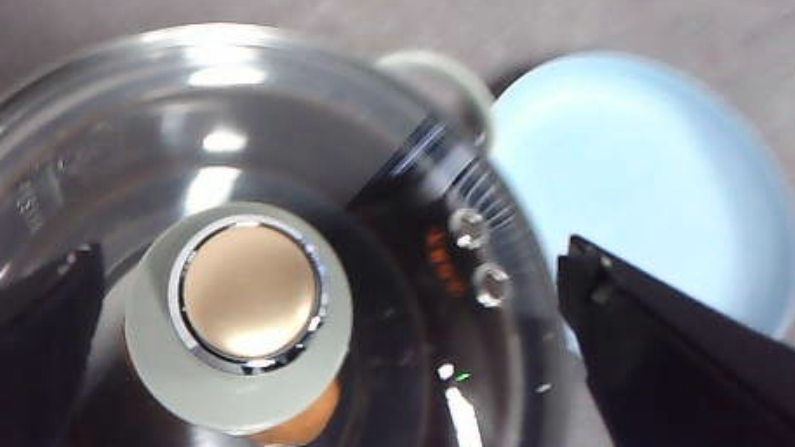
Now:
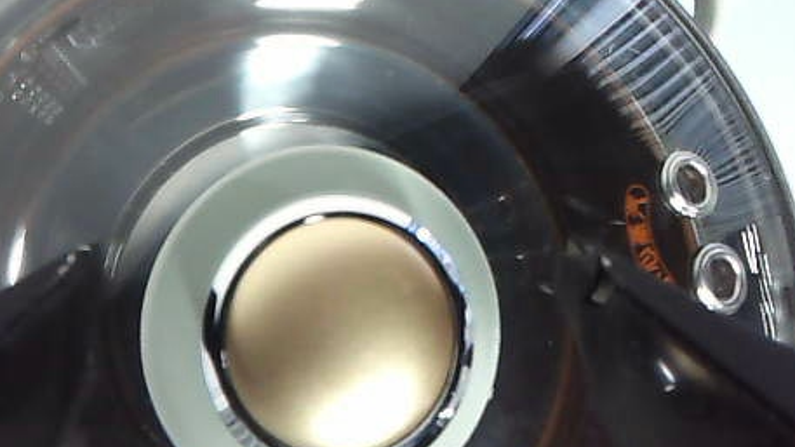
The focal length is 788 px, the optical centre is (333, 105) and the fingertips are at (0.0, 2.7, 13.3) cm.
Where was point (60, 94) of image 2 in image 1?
[46, 211]
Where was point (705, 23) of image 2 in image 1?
[488, 148]
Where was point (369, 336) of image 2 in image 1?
[267, 289]
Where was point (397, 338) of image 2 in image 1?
[283, 289]
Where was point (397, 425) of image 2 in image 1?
[284, 341]
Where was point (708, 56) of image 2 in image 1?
[481, 162]
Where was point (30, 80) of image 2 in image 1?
[30, 197]
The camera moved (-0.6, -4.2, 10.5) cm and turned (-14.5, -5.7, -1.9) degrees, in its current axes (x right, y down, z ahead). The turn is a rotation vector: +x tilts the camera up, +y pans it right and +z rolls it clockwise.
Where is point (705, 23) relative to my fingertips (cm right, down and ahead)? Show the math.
Same point in image 1: (488, 148)
Lens distortion: small
Corrected for the turn = (488, 148) rotated by (14.5, 5.7, 1.9) degrees = (577, -48)
Shift in x = 577 − 705 = -128 px
Pixels from centre = 577 − 333 = 244 px
Depth = (focal length × move right − pixels from centre × move ahead) / shift = (788 × (-0.6) − 244 × 10.5) / (-128) = (-472.8 − 2562) / (-128) = -3034.8 / (-128) = 23.7 cm
Right of the camera = (x − centre x) × depth / focal length = (705 − 333) × 23.7 / 788 = 11.2 cm
Down from the camera = (y − centre y) × depth / focal length = (23 − 105) × 23.7 / 788 = -2.5 cm
From the fingertips = (right, down, depth) − fingertips = (11.2, -2.5, 23.7) − (0.0, 2.7, 13.3) = (11.2, -5.2, 10.4) cm
If I closed now, would that point be between the fingertips? no
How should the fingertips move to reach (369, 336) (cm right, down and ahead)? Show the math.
Same point in image 1: (267, 289)
Lens distortion: small
Corrected for the turn = (267, 289) rotated by (14.5, 5.7, 1.9) degrees = (344, 85)
Shift in y = 85 − 336 = -251 px
Pixels from centre = 85 − 105 = -20 px
Depth = (focal length × move down − pixels from centre × move ahead) / shift = (788 × (-4.2) − (-20) × 10.5) / (-251) = (-3309.6 − (-210)) / (-251) = -3099.6 / (-251) = 12.3 cm
Right of the camera = (x − centre x) × depth / focal length = (369 − 333) × 12.3 / 788 = 0.6 cm
Down from the camera = (y − centre y) × depth / focal length = (336 − 105) × 12.3 / 788 = 3.6 cm
From the fingertips = (right, down, depth) − fingertips = (0.6, 3.6, 12.3) − (0.0, 2.7, 13.3) = (0.6, 0.9, -1.0) cm
If I closed now, would that point be between the fingertips? yes
